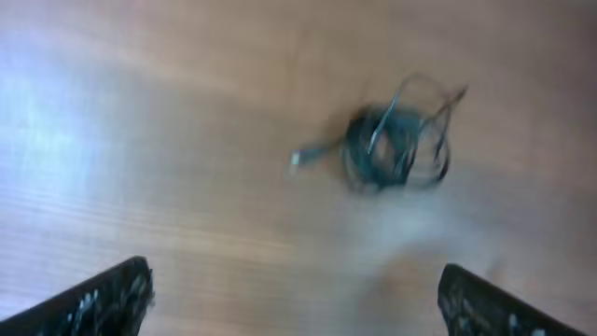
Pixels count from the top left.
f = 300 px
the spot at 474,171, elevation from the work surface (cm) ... 0.0
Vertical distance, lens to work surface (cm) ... 29.1
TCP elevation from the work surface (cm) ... 19.7
